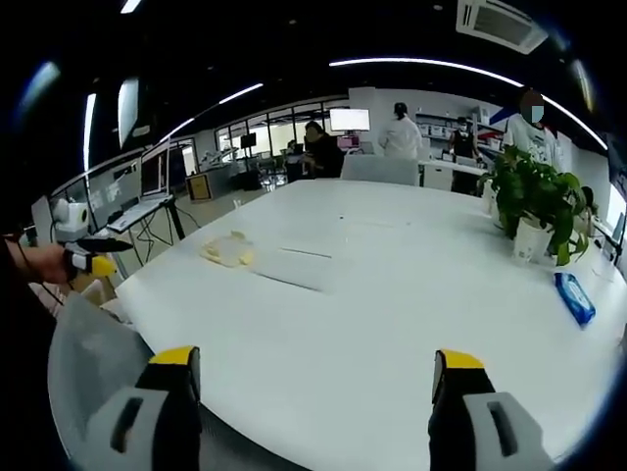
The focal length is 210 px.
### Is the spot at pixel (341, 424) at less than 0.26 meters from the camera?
yes

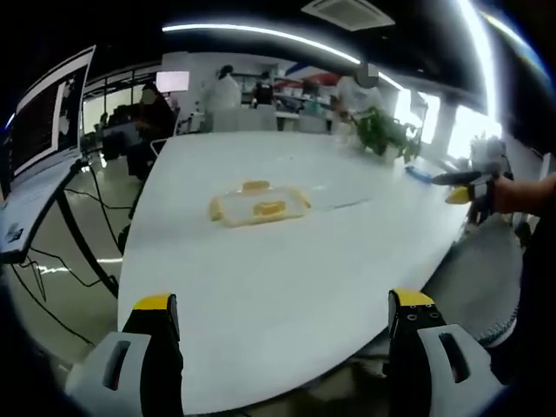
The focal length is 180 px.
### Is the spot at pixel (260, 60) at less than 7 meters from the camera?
yes

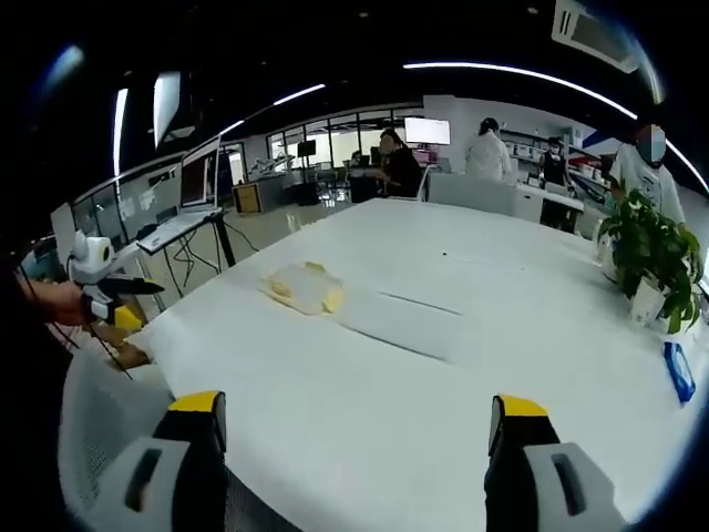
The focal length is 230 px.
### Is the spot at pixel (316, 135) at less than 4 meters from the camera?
no

